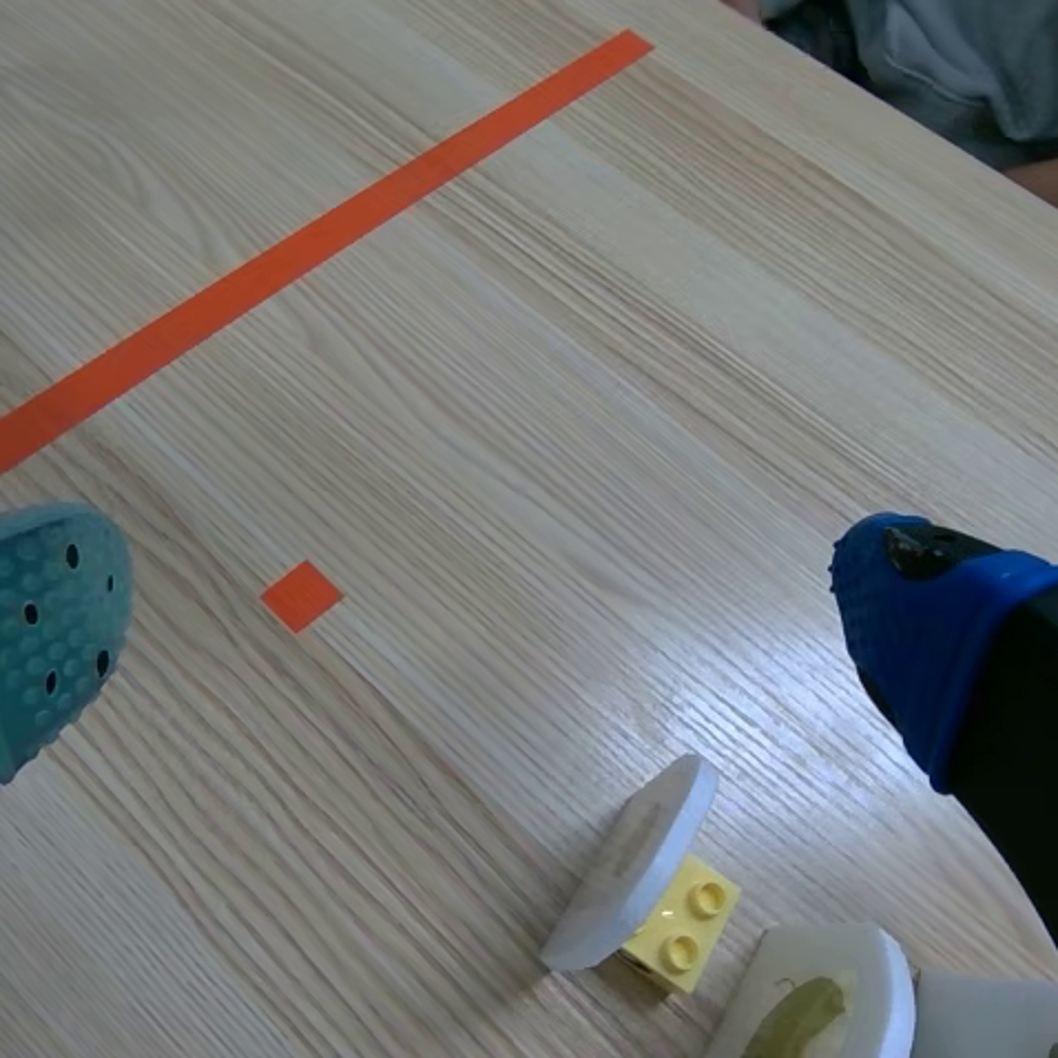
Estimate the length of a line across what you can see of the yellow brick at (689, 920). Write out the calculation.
Physical size ≈ 3.3 cm
Edges: (651, 977), (720, 877)
Size in the image = √((720 - 651)² + (977 - 877)²) = 121 px
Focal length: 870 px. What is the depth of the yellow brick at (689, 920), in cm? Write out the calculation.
Depth = focal length × physical size / size in the image = 870 × 3.3 / 121 = 23.7 cm
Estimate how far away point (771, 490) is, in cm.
33.1
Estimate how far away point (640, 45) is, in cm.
45.0
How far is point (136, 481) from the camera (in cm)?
29.9
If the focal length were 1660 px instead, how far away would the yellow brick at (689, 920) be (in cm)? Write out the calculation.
Depth = focal length × physical size / size in the image = 1660 × 3.3 / 121 = 45.3 cm
